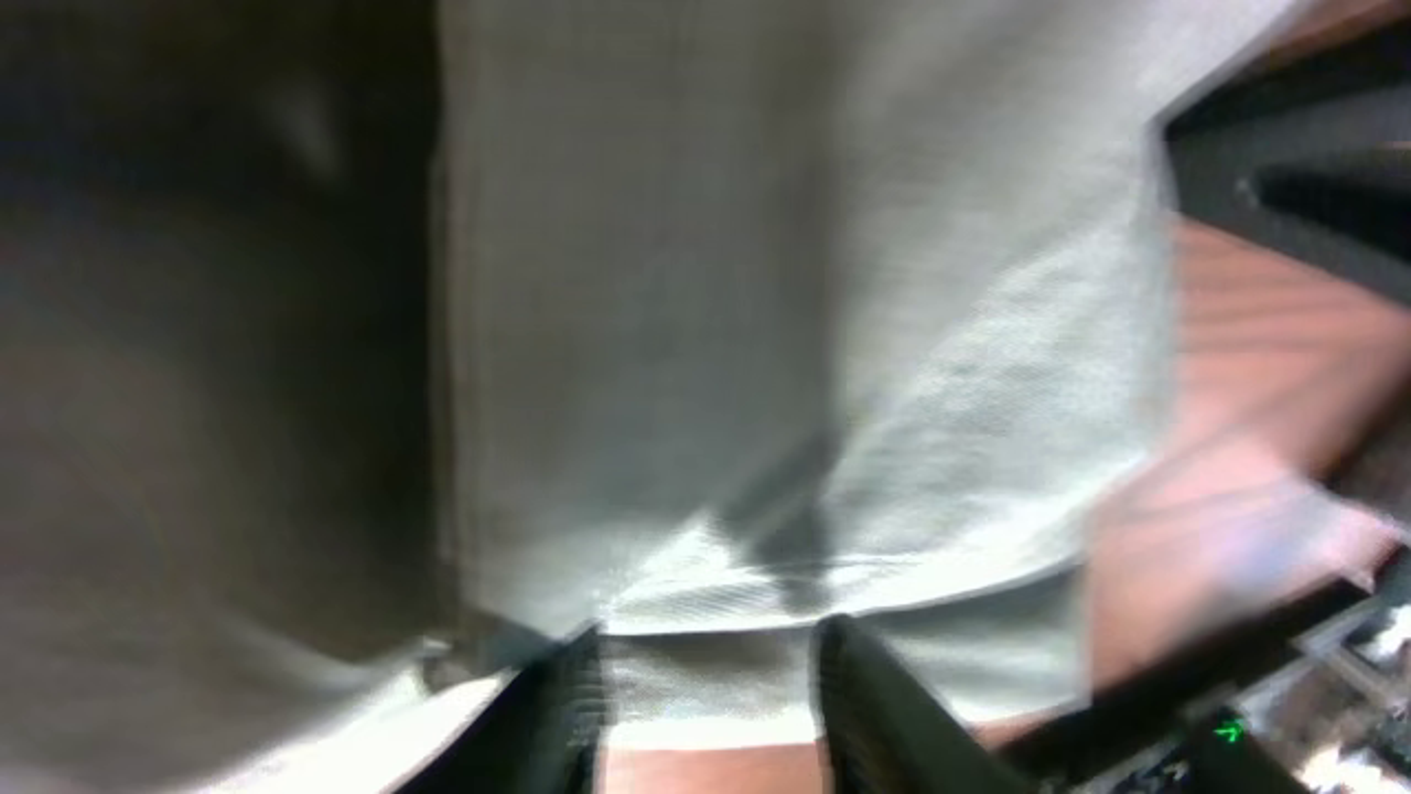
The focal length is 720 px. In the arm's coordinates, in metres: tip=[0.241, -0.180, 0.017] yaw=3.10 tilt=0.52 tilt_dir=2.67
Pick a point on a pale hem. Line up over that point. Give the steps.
Pale hem: pixel (882, 444)
Where the gripper would land: (623, 507)
Offset right in the picture ≈ 0.049 m
Offset up in the picture ≈ -0.003 m
Picture right, in the arm's axes = (cos(yaw), sin(yaw)) = (cos(3.10), sin(3.10)) = (-0.999, 0.042)
Picture up, in the arm's axes = (-sin(yaw), cos(yaw)) = (-0.042, -0.999)
Move = offset right × picture right + offset up × picture up = 0.049 × (-0.999, 0.042) + (-0.003) × (-0.042, -0.999) = (-0.049, 0.005) m
Goal = tip + move = (0.241, -0.180) + (-0.049, 0.005) = (0.192, -0.175) m
Length of the move = √((-0.049)² + 0.005²) = 0.049 m
Lined up already (within 0.02 m)? 0.049 ≥ 0.02, so no
